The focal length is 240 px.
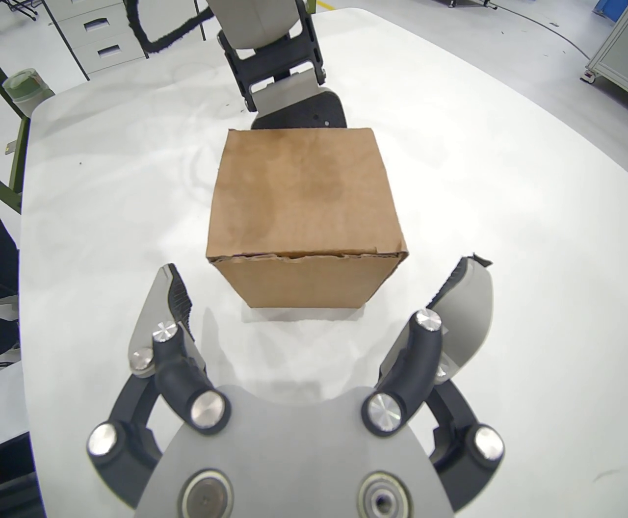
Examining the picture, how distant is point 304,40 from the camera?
0.118 metres

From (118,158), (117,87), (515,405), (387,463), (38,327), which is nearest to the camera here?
(387,463)

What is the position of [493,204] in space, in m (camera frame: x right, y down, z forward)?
(0.177, -0.043, 0.201)

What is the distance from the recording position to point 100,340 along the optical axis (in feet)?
0.531

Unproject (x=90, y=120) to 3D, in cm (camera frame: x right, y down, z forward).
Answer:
(-26.4, -16.7, 28.3)

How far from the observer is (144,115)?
0.917ft

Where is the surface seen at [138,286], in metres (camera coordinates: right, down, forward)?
(-0.124, 0.027, 0.179)

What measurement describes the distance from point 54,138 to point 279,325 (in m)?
0.363

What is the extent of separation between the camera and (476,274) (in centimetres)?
8.0

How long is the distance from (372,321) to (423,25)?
318.9 centimetres

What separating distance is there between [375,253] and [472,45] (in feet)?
9.750

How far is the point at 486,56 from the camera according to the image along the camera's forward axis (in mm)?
1757

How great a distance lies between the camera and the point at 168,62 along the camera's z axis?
1.127ft

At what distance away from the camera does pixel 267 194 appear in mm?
103

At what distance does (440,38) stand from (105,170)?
114.63 inches

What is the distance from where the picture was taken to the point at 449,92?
28.2 cm

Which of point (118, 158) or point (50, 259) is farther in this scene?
point (118, 158)

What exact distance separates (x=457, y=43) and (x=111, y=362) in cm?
298.8

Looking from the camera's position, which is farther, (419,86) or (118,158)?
(419,86)

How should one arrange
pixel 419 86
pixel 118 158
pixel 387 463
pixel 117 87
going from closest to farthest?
pixel 387 463 → pixel 118 158 → pixel 419 86 → pixel 117 87

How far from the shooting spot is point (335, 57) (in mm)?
327

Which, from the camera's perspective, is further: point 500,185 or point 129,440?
point 500,185

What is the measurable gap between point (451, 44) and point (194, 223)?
2820 mm
